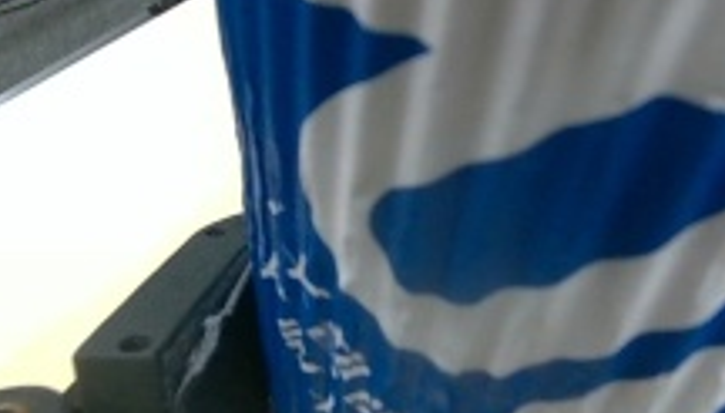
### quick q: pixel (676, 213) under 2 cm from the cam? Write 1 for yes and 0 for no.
0

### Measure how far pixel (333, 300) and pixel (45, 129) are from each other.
44.5 cm

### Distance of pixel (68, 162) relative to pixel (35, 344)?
11.7 cm

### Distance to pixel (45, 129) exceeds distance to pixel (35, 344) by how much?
8.9 cm

